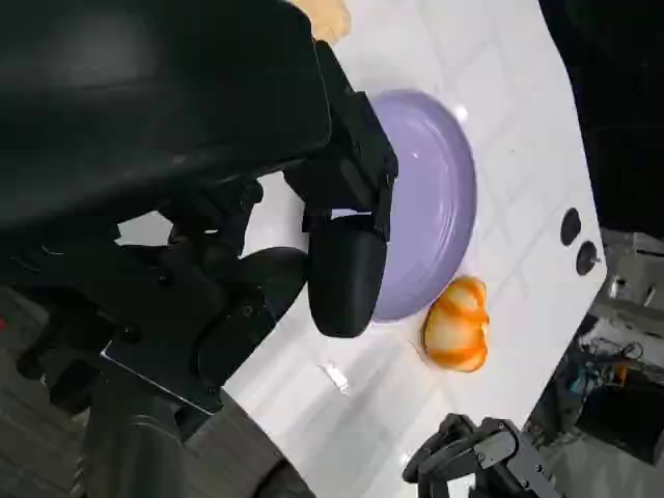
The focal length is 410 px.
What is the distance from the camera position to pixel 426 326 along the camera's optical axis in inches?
16.71

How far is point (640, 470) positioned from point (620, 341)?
1.13 metres

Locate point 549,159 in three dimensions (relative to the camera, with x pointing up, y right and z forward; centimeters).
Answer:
(11.9, 27.3, 52.4)

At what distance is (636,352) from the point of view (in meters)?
1.81

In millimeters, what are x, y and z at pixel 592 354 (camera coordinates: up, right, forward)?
(-459, 1125, 1783)

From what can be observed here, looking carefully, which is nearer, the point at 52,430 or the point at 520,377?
the point at 520,377

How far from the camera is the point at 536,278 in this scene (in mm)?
557

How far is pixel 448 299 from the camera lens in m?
0.42

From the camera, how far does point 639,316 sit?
1.06 metres

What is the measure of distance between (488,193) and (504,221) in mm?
52

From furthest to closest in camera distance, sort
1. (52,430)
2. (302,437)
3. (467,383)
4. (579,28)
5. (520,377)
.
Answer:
1. (52,430)
2. (579,28)
3. (520,377)
4. (467,383)
5. (302,437)

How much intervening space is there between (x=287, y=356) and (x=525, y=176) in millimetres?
363

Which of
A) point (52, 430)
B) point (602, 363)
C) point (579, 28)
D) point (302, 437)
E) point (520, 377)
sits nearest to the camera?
point (302, 437)

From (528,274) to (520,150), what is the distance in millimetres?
166

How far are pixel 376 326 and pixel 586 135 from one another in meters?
0.70

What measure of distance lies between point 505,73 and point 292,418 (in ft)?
1.36

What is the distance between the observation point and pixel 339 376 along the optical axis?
0.37 m

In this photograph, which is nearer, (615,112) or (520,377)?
(520,377)

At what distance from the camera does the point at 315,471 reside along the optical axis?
0.37m

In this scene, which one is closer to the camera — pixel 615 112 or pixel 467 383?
pixel 467 383

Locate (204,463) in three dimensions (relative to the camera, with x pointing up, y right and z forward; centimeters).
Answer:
(-52.9, -32.8, 100.4)

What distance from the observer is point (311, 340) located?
0.34 metres

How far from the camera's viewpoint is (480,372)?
1.676 feet
